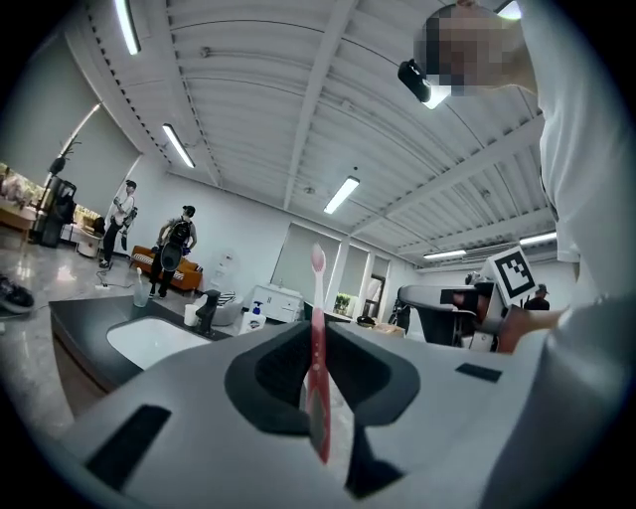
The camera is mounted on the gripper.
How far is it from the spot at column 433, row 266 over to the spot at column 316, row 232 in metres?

3.91 metres.

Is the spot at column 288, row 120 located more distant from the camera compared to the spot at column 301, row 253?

No.

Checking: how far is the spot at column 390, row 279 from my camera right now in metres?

4.45 metres.

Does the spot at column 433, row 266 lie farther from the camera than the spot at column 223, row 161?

Yes.

